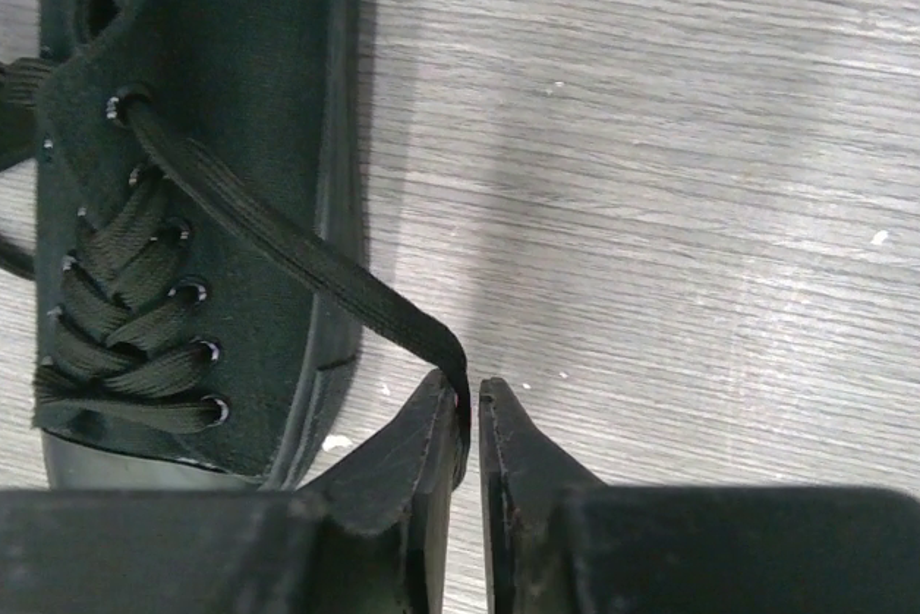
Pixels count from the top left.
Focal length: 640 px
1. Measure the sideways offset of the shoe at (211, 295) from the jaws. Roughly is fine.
0.06 meters left
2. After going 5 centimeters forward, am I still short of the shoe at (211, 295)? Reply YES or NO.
NO
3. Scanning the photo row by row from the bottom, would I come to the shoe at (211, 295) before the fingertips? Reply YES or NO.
NO
